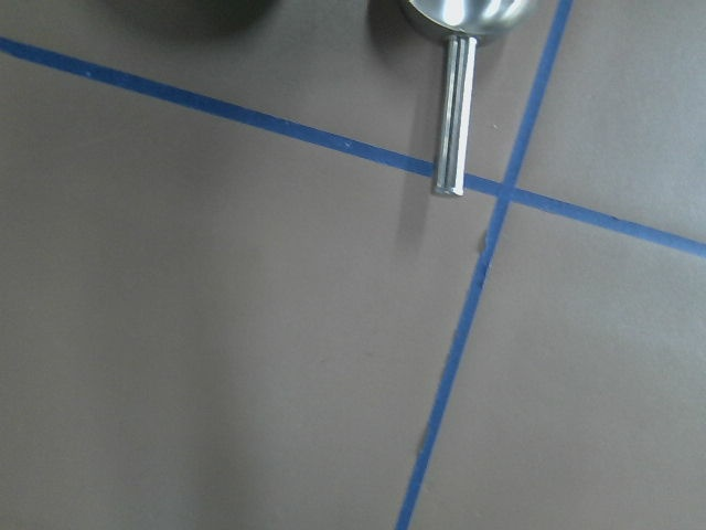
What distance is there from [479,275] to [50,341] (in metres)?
0.30

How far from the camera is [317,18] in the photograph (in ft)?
1.09

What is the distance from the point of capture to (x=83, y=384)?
1.123 feet

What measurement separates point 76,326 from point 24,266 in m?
0.05

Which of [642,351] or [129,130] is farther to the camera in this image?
[642,351]

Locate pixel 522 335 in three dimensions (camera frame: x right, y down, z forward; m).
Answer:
(0.125, 0.053, 0.378)

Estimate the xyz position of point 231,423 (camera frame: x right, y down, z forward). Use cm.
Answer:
(-8.7, 11.2, 35.9)

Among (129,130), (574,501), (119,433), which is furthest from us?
(574,501)

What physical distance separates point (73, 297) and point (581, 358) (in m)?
0.36

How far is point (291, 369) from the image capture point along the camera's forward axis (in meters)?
0.36

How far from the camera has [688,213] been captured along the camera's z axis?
0.38 metres

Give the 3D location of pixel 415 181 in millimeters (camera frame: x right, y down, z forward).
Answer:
(42, -57, 354)

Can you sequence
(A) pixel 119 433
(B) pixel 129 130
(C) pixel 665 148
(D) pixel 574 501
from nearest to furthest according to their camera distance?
(B) pixel 129 130 < (A) pixel 119 433 < (C) pixel 665 148 < (D) pixel 574 501

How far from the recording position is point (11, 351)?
33.4cm

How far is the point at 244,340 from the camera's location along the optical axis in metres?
0.35

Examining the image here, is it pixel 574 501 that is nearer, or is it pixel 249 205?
pixel 249 205

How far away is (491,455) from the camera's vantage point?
15.27 inches

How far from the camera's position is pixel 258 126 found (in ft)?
1.10

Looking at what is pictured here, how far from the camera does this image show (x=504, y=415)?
1.263ft

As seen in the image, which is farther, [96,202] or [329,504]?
[329,504]

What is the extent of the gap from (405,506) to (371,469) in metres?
0.04

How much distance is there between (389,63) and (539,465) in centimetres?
31.8

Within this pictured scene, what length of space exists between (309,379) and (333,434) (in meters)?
0.05
